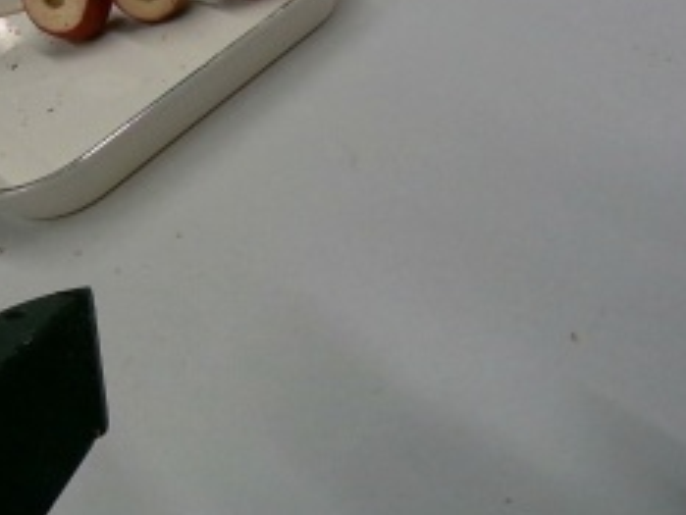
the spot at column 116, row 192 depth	18.9 cm
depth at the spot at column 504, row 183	16.0 cm
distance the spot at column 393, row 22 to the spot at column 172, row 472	15.5 cm
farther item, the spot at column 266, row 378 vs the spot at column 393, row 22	the spot at column 393, row 22
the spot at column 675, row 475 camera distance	11.0 cm
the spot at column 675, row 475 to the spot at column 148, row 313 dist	11.9 cm
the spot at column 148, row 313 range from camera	15.8 cm
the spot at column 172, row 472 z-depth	13.1 cm
